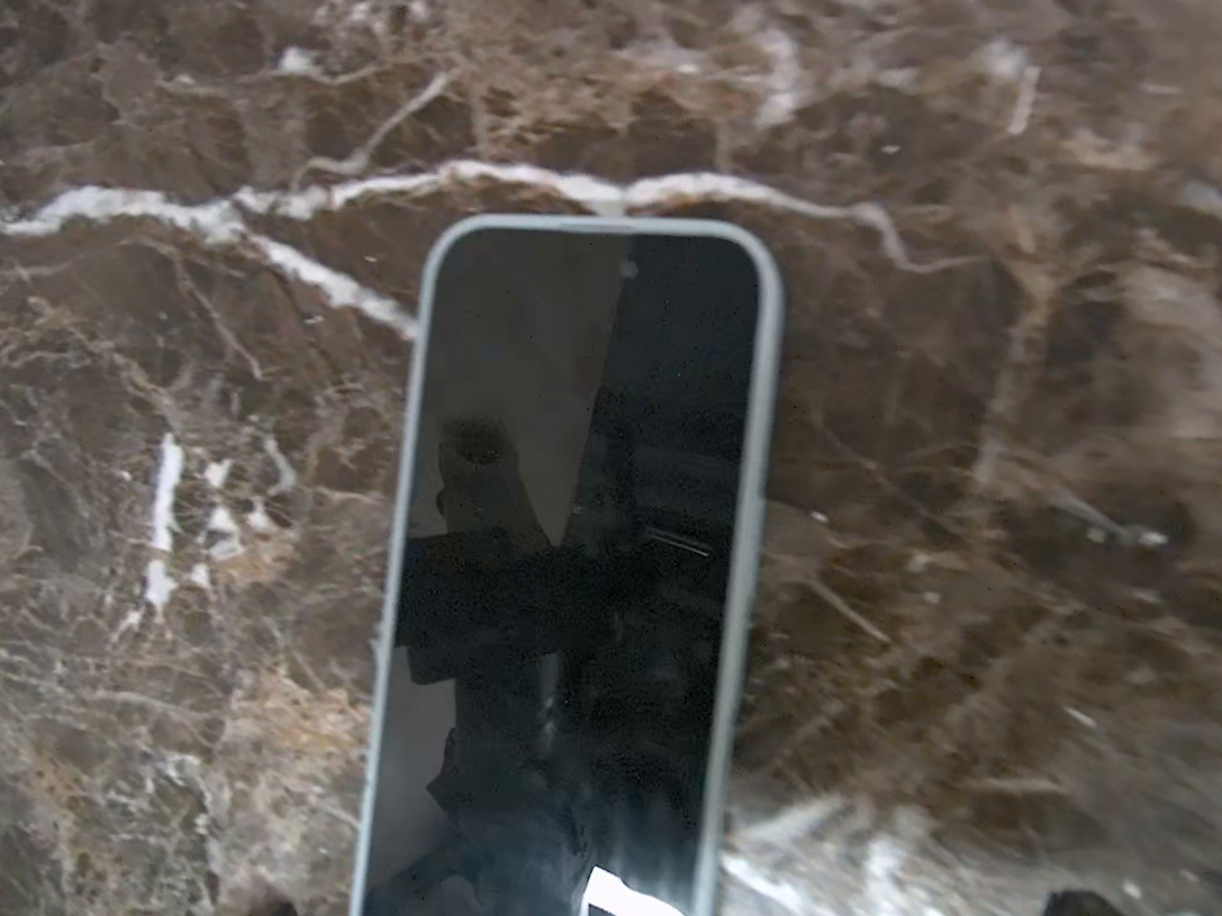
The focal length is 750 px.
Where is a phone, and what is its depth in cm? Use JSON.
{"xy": [594, 370], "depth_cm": 14.8}
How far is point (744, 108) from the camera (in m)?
0.155
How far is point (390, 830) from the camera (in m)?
0.155
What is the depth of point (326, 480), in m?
0.173
